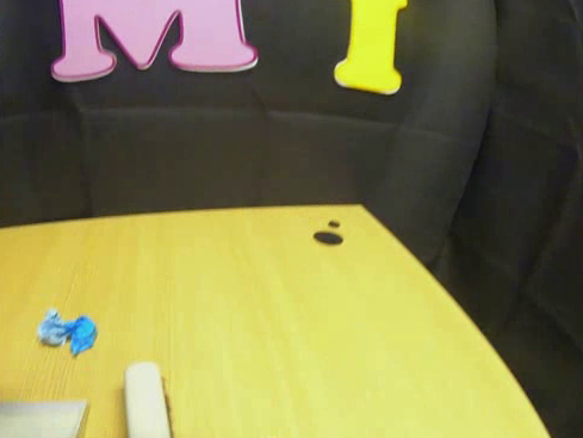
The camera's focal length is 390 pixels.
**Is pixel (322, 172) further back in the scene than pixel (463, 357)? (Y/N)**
Y

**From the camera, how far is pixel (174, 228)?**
Maybe 0.630 metres.

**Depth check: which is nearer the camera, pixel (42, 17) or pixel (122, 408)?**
Pixel (122, 408).

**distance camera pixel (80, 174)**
Roughly 0.569 metres from the viewpoint.

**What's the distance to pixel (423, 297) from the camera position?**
It's 0.550 metres away.

